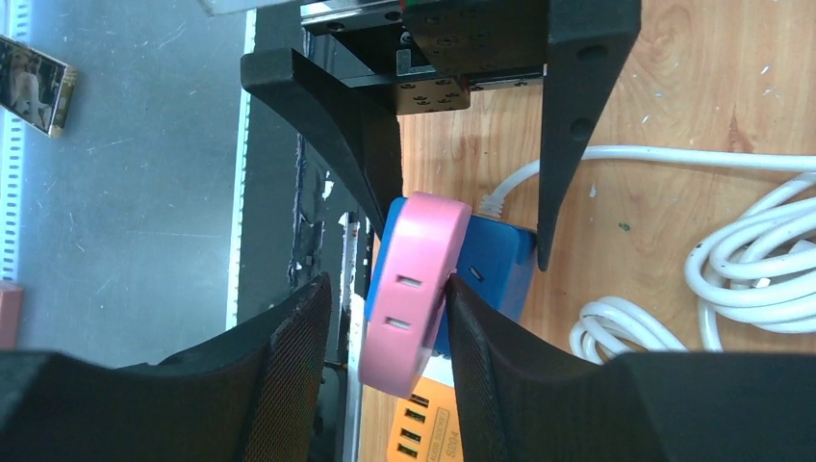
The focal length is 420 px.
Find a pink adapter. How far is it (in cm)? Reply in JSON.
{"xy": [434, 217], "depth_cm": 11.7}
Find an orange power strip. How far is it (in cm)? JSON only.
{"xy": [423, 440], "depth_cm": 23.5}
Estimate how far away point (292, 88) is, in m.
0.130
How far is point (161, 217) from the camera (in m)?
0.378
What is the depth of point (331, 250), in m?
0.304
